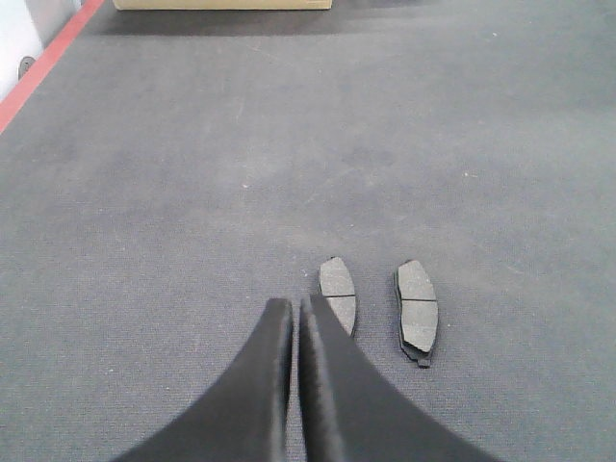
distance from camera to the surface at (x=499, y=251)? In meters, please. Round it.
0.50 meters
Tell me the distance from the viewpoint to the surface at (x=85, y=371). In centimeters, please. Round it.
41 centimeters
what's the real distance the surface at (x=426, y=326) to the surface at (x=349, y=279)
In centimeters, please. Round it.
8 centimeters
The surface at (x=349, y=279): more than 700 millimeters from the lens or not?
no
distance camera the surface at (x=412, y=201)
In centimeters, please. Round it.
55 centimeters
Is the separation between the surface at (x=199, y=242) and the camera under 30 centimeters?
no
